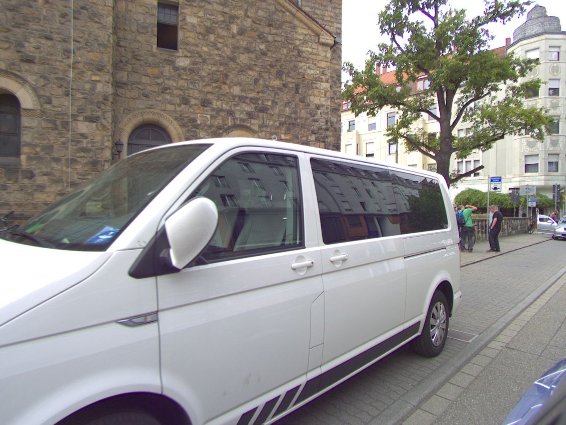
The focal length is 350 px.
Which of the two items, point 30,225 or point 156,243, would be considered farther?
point 156,243

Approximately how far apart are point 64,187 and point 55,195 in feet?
0.28

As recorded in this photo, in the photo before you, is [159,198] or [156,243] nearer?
[159,198]

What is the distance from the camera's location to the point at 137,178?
1.69m

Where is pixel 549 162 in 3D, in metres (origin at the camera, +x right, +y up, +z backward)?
(25.95, 4.71, -35.63)

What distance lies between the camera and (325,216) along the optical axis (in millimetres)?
2246

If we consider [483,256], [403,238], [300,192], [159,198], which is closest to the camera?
[159,198]

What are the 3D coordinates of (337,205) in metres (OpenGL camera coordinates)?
(0.39, 0.05, -2.54)

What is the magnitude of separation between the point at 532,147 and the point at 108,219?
4382 cm

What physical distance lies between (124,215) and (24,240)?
0.56m

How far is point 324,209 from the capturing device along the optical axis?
2364 mm

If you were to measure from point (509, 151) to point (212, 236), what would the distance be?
43.5 metres

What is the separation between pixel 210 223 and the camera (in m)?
3.09

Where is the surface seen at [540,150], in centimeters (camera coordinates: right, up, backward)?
(2539, 587, -3606)

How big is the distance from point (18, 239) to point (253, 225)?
143cm

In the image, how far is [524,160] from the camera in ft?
121

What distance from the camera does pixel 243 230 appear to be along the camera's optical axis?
2.60m

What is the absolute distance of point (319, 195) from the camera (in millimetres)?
2398

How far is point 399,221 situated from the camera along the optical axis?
3.15 m

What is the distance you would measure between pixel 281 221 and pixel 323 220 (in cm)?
29

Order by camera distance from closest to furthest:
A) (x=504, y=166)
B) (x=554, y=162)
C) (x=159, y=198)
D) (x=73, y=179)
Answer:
1. (x=159, y=198)
2. (x=73, y=179)
3. (x=554, y=162)
4. (x=504, y=166)

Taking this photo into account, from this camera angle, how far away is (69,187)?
2404 mm

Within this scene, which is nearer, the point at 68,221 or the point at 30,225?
the point at 68,221
